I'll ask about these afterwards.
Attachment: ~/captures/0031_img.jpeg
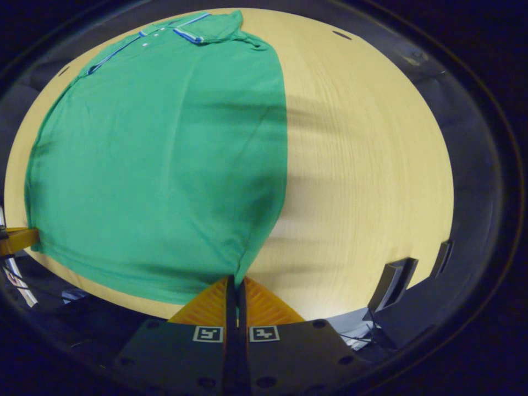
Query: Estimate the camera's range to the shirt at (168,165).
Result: ~0.121m.
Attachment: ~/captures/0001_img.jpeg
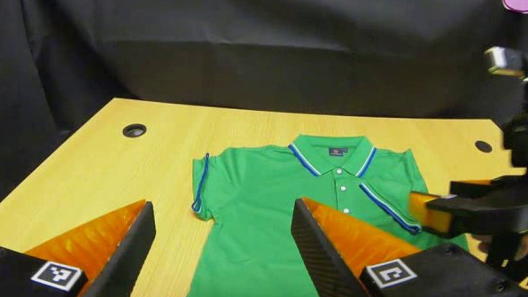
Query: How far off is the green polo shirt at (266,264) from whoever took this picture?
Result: ~0.331m.
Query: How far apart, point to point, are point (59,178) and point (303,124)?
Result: ~0.511m.
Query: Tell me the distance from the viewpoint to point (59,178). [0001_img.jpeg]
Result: ~0.406m.
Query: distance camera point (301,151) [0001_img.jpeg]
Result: ~0.533m.
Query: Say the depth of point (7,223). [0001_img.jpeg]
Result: ~0.293m.
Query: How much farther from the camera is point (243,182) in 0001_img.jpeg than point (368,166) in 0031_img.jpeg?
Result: 0.319m.
